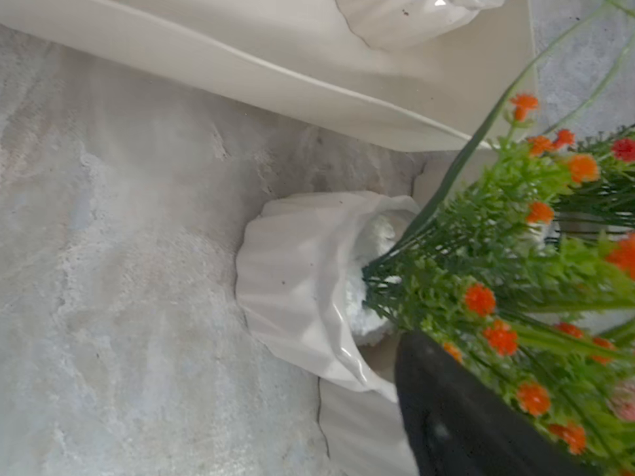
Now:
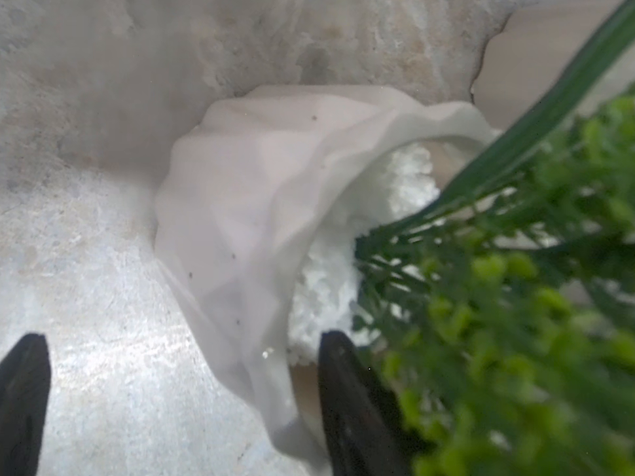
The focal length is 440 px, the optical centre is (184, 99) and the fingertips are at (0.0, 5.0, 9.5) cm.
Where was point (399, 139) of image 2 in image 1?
[382, 209]
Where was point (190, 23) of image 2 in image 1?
[254, 154]
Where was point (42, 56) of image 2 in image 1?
[179, 167]
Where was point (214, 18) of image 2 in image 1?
[267, 152]
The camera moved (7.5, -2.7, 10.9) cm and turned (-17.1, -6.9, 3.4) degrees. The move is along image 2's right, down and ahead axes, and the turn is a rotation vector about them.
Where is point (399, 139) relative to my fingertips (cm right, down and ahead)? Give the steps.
Match in image 1: (382, 209)
Lens distortion: small, but non-square pixels can throw off triangulation
Depth ≈ 9.1 cm
Right of the camera = (x − centre x) × depth ÷ focal length = (399 − 184) × 9.1 ÷ 440 = 4.4 cm
Down from the camera = (y − centre y) × depth ÷ focal length = (139 − 99) × 9.1 ÷ 440 = 0.8 cm
Offset = (right, down, depth) − fingertips = (4.4, 0.8, 9.1) − (0.0, 5.0, 9.5) = (4.4, -4.2, -0.4) cm
Between the fingers? no
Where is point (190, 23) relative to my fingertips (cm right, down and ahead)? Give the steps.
Match in image 1: (254, 154)
Lens distortion: small
Without the rotation = (254, 154) rotated by (17.1, 6.9, -3.4) degrees = (310, 15)
Shift in x = 310 − 190 = 120 px
Pixels from centre = 310 − 184 = 126 px
Depth = (focal length × move right − pixels from centre × move ahead) ÷ shift = (440 × 7.5 − 126 × 10.9) ÷ 120 = (3300 − 1373.4) ÷ 120 = 1926.6 ÷ 120 = 16.1 cm
Right of the camera ≈ 0.2 cm
Down from the camera ≈ -2.6 cm
Offset = (right, down, depth) − fingertips = (0.2, -2.6, 16.1) − (0.0, 5.0, 9.5) = (0.2, -7.6, 6.6) cm
Between the fingers? no
